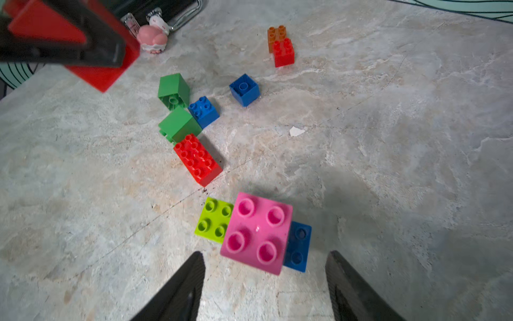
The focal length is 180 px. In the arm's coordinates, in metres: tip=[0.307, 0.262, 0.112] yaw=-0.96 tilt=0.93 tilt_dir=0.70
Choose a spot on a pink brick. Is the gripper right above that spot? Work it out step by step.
Pink brick: at (258, 230)
Going straight down, the gripper lands at: (263, 261)
Gap right in the picture ≈ -0.003 m
Gap up in the picture ≈ 0.015 m
Picture right, in the arm's axes = (cos(yaw), sin(yaw)) = (cos(-0.96), sin(-0.96)) = (0.574, -0.819)
Picture up, in the arm's axes = (-sin(yaw), cos(yaw)) = (0.819, 0.574)
Move = gap right * picture right + gap up * picture up = -0.003 * (0.574, -0.819) + 0.015 * (0.819, 0.574) = (0.011, 0.011) m
Target = tip + move = (0.307, 0.262) + (0.011, 0.011) = (0.318, 0.273) m
Length of the move = sqrt(0.011^2 + 0.011^2) = 0.016 m
Lined up (within 0.02 m)? 0.016 < 0.02, so yes
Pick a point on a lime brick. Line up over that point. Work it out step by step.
Lime brick: at (214, 219)
Going straight down, the gripper lands at: (263, 261)
Gap right in the picture ≈ -0.050 m
Gap up in the picture ≈ 0.029 m
Picture right, in the arm's axes = (cos(yaw), sin(yaw)) = (cos(-0.96), sin(-0.96)) = (0.574, -0.819)
Picture up, in the arm's axes = (-sin(yaw), cos(yaw)) = (0.819, 0.574)
Move = gap right * picture right + gap up * picture up = -0.050 * (0.574, -0.819) + 0.029 * (0.819, 0.574) = (-0.005, 0.058) m
Target = tip + move = (0.307, 0.262) + (-0.005, 0.058) = (0.302, 0.320) m
Length of the move = sqrt((-0.005)^2 + 0.058^2) = 0.058 m
Lined up to begin with (within 0.02 m)? 0.058 >= 0.02, so no
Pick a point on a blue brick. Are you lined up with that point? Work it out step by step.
Blue brick: at (298, 247)
Going straight down, the gripper lands at: (263, 261)
Gap right in the picture ≈ 0.024 m
Gap up in the picture ≈ 0.009 m
Picture right, in the arm's axes = (cos(yaw), sin(yaw)) = (cos(-0.96), sin(-0.96)) = (0.574, -0.819)
Picture up, in the arm's axes = (-sin(yaw), cos(yaw)) = (0.819, 0.574)
Move = gap right * picture right + gap up * picture up = 0.024 * (0.574, -0.819) + 0.009 * (0.819, 0.574) = (0.021, -0.014) m
Target = tip + move = (0.307, 0.262) + (0.021, -0.014) = (0.328, 0.248) m
Length of the move = sqrt(0.021^2 + (-0.014)^2) = 0.025 m
Lined up (within 0.02 m)? 0.025 >= 0.02, so no
